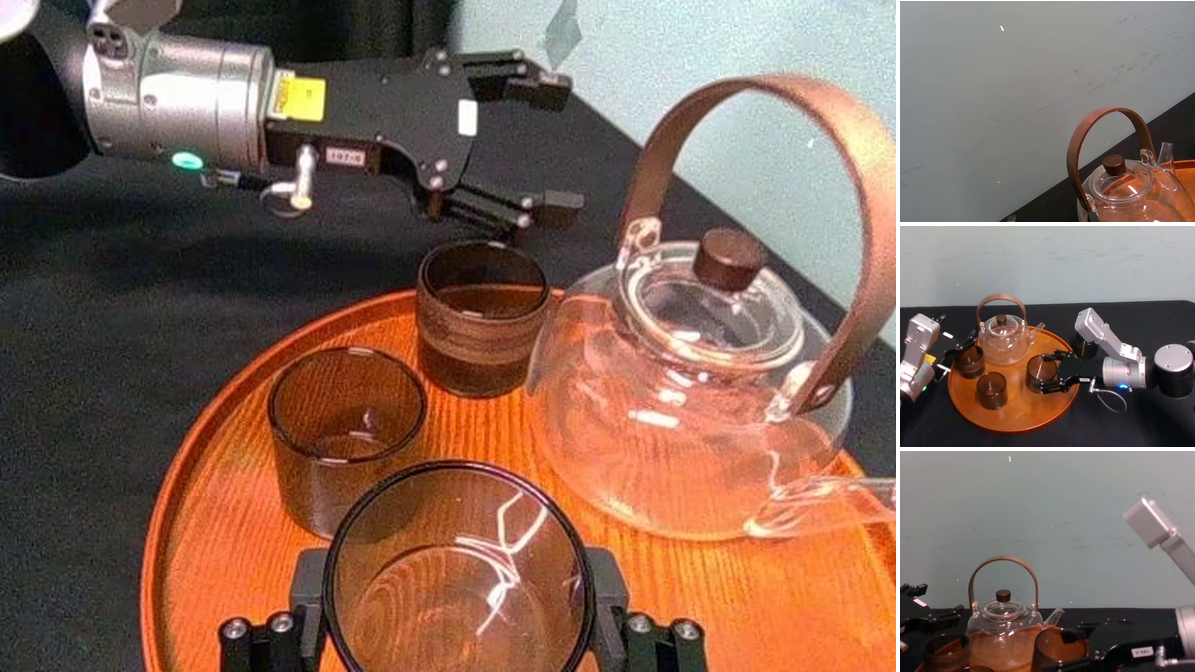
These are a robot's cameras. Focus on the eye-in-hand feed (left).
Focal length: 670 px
Looking through the camera, the tray seen at [768, 632] is about 27.3 centimetres away.
Measured point to point, the tray seen at [768, 632] and pixel [889, 464] are 14.0 centimetres apart.
Measured from the camera, the closer of pixel [308, 156] and pixel [420, 345] is pixel [308, 156].
In camera coordinates, pixel [101, 28] has a depth of 27.4 centimetres.
The nearer to the camera, of pixel [140, 2] and pixel [889, 464], is pixel [140, 2].
Of pixel [477, 591] and pixel [138, 484], the one in front from the camera's view is pixel [477, 591].
